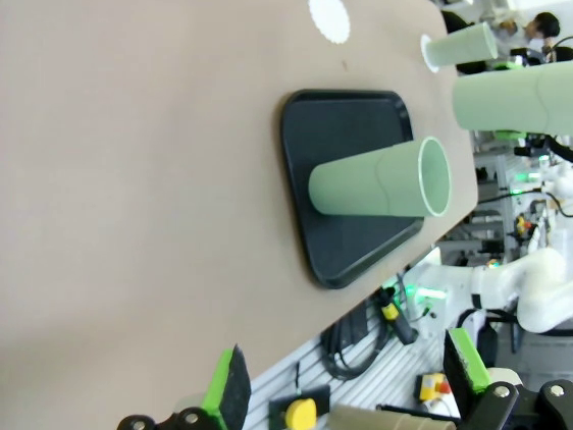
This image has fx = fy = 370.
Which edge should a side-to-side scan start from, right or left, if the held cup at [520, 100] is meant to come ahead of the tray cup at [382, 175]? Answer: right
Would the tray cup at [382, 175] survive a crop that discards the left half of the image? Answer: yes
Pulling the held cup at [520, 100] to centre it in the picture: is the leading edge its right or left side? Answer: left
